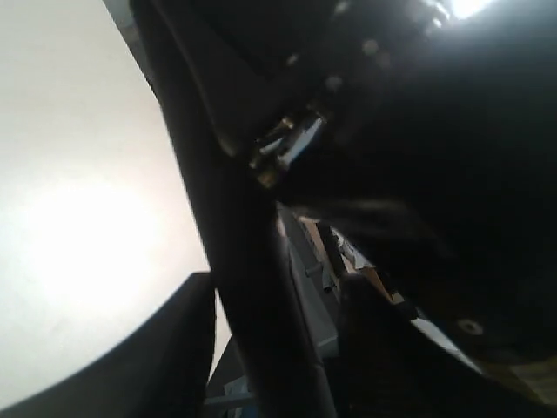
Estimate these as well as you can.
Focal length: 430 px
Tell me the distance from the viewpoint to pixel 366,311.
9.4 cm from the camera.
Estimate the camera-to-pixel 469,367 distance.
Looks like 7.4 cm.
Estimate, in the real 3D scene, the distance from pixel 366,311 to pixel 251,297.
Roughly 2.7 cm in a straight line.
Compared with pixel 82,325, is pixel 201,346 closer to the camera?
Yes.
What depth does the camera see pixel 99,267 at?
I'd estimate 41.1 cm.
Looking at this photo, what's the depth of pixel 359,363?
I'd say 9.8 cm.
